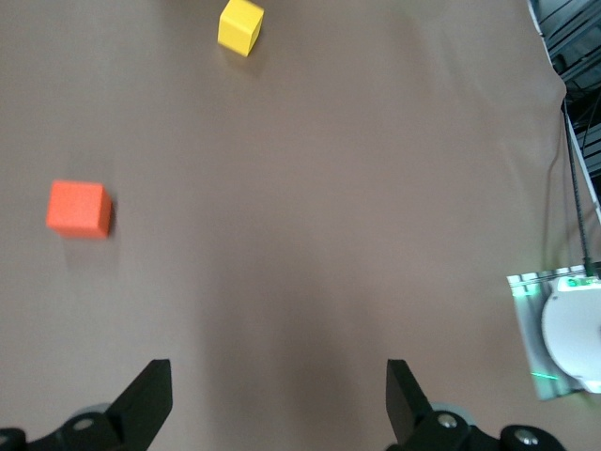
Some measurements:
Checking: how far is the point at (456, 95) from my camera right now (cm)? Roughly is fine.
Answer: 67 cm.
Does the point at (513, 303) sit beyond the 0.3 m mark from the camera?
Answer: Yep.
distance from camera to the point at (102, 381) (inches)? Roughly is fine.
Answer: 16 in.
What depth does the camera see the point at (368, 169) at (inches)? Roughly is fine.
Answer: 22 in.
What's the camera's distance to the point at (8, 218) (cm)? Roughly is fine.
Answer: 41 cm.
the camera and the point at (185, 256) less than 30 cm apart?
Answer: Nope.
